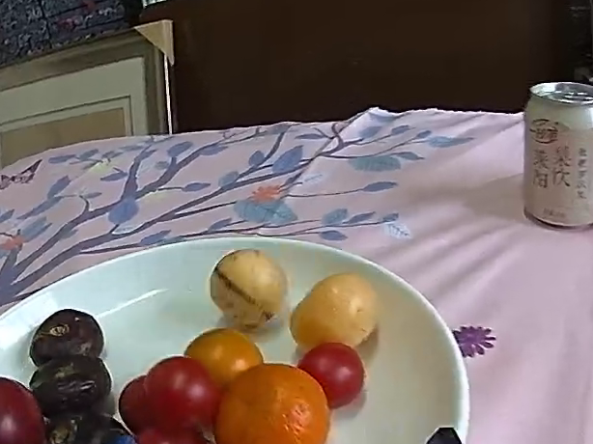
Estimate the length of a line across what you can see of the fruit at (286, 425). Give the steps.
Actual size ≈ 4.1 cm
Endpoints: (220, 409), (326, 435)
Size in the image = √((326 − 220)² + (435 − 409)²) = 109 px
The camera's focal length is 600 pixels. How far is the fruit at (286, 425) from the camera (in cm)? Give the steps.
Depth = focal length × actual size / size in the image = 600 × 4.1 / 109 = 22.6 cm
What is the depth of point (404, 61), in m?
1.090
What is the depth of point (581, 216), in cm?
36.5
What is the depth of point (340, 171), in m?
0.502
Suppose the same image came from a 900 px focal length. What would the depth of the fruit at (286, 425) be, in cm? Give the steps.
Depth = focal length × actual size / size in the image = 900 × 4.1 / 109 = 33.9 cm
